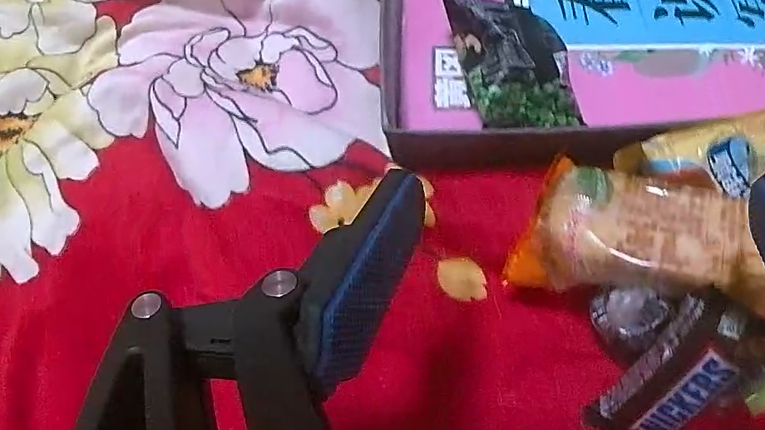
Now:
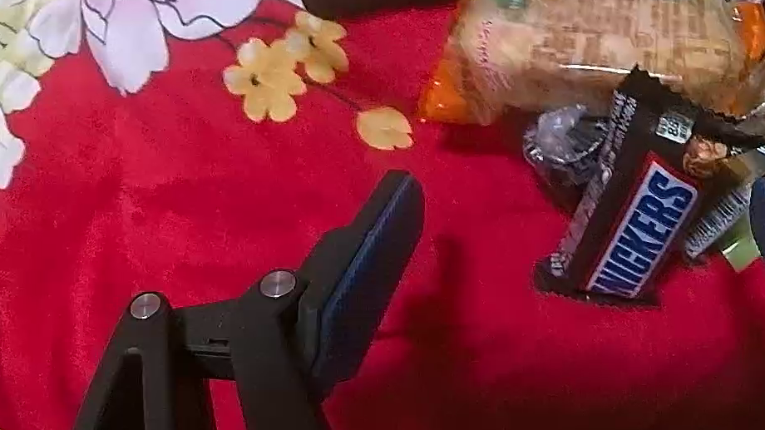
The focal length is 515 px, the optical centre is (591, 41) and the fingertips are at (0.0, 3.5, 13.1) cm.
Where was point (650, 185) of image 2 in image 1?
[704, 366]
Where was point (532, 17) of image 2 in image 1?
[615, 209]
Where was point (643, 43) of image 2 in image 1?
[712, 246]
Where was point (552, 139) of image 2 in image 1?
[620, 312]
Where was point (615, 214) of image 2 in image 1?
[668, 381]
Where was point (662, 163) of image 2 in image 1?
[716, 350]
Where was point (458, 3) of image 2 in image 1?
[544, 179]
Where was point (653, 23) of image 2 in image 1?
[721, 226]
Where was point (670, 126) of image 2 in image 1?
[728, 325]
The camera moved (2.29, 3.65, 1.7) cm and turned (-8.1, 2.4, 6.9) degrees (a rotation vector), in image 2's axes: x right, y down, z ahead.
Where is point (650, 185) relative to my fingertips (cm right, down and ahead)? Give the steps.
In image 1: (704, 366)
Lens distortion: too large to triangulate
Depth ≈ 12.2 cm
Right of the camera = (x - centre x) * depth / focal length = (650 - 591) * 12.2 / 515 = 1.4 cm
Down from the camera = (y - centre y) * depth / focal length = (185 - 41) * 12.2 / 515 = 3.4 cm
Offset = (right, down, depth) - fingertips = (1.4, 3.4, 12.2) - (0.0, 3.5, 13.1) = (1.4, -0.1, -0.9) cm
Between the fingers? yes
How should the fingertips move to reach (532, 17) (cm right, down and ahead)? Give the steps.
In image 1: (615, 209)
Lens distortion: small
Corrected for the turn = (615, 209) rotated by (8.1, -2.4, -6.9) degrees = (608, 129)
Shift in y = 129 - 17 = 112 px
Pixels from centre = 129 - 41 = 88 px
Depth = (focal length * move down - pixels from centre * move ahead) / shift = (515 * 3.65 - 88 * 1.7) / 112 = (1879.75 - 149.6) / 112 = 1730.15 / 112 = 15.4 cm
Right of the camera = (x - centre x) * depth / focal length = (532 - 591) * 15.4 / 515 = -1.8 cm
Down from the camera = (y - centre y) * depth / focal length = (17 - 41) * 15.4 / 515 = -0.7 cm
Offset = (right, down, depth) - fingertips = (-1.8, -0.7, 15.4) - (0.0, 3.5, 13.1) = (-1.8, -4.2, 2.3) cm
Between the fingers? no
